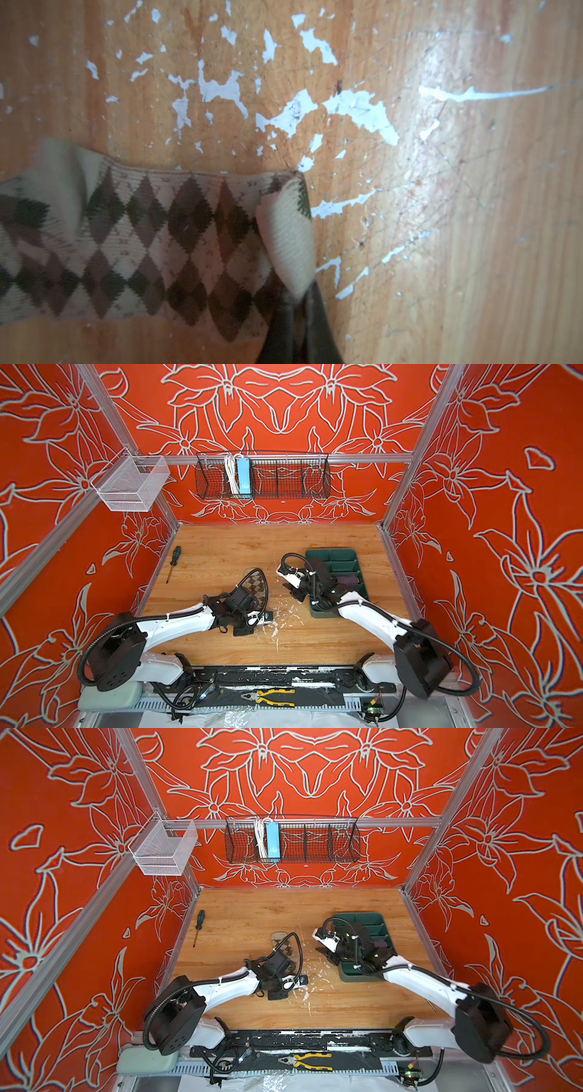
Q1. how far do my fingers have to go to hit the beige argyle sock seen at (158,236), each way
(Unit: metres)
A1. 0.078 left, then 0.006 up, then 0.030 forward

